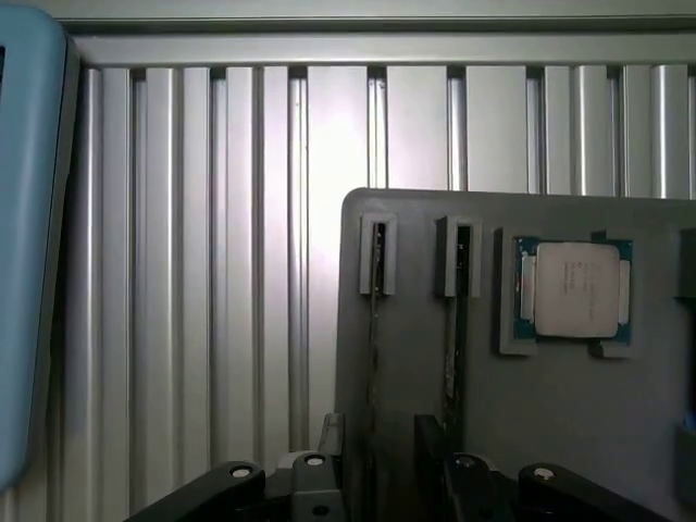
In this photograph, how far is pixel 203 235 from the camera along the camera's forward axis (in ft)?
0.70

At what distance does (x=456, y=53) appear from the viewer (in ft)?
0.70

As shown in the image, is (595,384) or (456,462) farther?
(595,384)

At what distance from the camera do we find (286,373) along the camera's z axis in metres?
0.21

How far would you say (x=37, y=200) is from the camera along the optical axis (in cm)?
18.1

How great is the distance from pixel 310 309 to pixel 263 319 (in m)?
0.02

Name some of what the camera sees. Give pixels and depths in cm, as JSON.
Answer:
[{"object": "grey holder", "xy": [566, 435], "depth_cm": 20.2}, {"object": "ram", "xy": [375, 347], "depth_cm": 20.0}]

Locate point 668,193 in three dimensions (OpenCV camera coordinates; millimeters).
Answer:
(160, -36, 211)

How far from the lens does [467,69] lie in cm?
21.4

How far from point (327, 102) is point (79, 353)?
0.18m

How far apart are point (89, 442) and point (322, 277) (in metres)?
0.14

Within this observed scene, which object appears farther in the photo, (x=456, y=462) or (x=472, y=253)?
(x=472, y=253)

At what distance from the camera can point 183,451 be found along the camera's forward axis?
21.2cm

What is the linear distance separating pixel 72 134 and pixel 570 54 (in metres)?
0.25

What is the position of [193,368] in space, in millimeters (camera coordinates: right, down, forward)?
(-77, 51, 213)

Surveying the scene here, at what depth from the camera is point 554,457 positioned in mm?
202

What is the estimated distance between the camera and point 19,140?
0.590 ft

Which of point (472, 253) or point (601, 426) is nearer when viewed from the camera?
point (472, 253)
